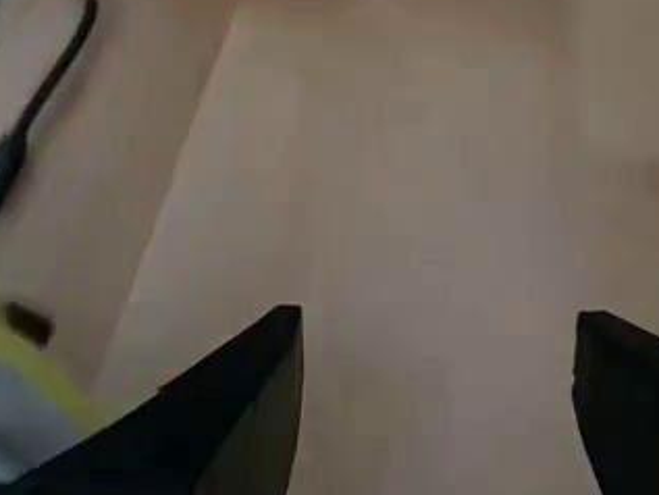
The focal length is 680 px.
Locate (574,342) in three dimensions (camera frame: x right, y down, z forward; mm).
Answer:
(35, 13, 94)

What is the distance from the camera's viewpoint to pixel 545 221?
198 millimetres

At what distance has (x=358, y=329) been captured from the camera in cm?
18.7

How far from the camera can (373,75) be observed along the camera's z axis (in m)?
0.241

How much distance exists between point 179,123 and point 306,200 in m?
0.060

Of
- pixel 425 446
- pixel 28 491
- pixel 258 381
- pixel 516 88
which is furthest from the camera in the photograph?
pixel 516 88

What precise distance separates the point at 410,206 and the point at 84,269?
10.1 cm

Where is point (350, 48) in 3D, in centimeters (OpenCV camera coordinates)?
(0.8, -7.5, 25.1)

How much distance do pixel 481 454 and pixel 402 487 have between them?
2.1 cm

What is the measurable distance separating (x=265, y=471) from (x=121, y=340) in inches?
4.87

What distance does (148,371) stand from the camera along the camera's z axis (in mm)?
186

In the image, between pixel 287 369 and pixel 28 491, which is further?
pixel 287 369

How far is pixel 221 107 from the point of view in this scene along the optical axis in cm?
24.1

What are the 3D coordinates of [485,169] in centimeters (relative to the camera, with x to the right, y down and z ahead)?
(5.0, -2.5, 21.1)

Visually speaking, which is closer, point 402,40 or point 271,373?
point 271,373

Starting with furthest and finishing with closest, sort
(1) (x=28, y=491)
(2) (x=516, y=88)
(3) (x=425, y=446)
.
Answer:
(2) (x=516, y=88)
(3) (x=425, y=446)
(1) (x=28, y=491)

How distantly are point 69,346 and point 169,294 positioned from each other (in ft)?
0.100

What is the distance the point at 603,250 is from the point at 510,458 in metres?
0.067

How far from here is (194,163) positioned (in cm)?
22.7

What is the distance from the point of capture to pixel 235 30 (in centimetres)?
26.5

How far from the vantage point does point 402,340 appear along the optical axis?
183 millimetres

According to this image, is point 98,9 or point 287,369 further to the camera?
point 98,9

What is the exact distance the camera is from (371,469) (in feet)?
0.548
